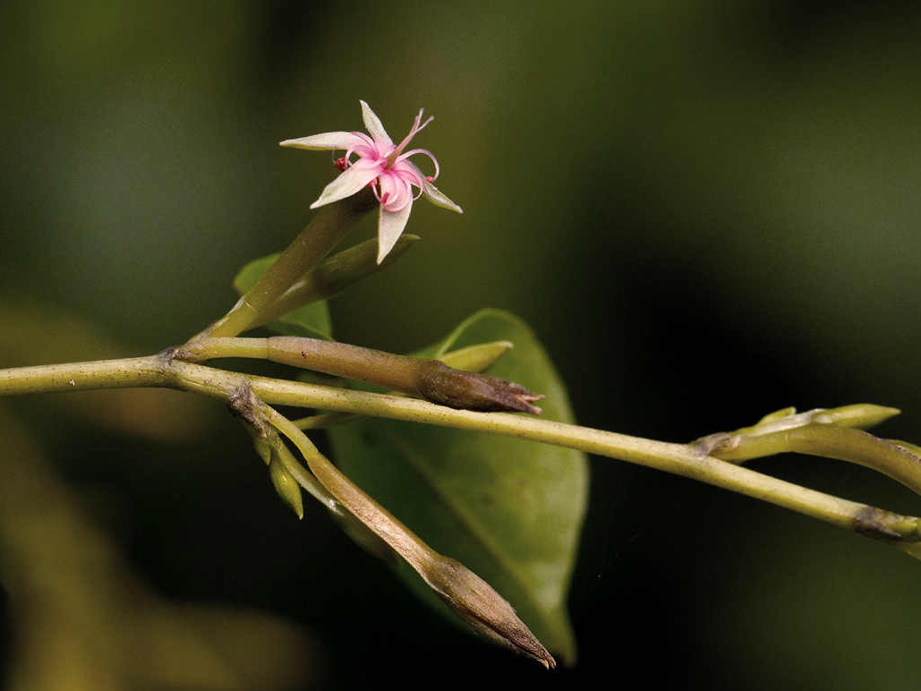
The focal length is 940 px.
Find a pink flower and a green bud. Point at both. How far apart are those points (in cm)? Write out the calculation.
Pink flower: at (377, 173), depth ~ 6.7 cm
Green bud: at (334, 277), depth ~ 7.2 cm
Offset across the image ~ 0.8 cm
Depth offset = 7.2 - 6.7 = 0.5 cm
Total distance = sqrt(offset across the image**2 + depth offset**2) = sqrt(0.8**2 + 0.5**2) = 0.9 cm
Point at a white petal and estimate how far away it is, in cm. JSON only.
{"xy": [322, 140], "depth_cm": 6.6}
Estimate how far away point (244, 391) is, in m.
0.067
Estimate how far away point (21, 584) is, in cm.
10.3
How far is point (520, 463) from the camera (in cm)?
9.9
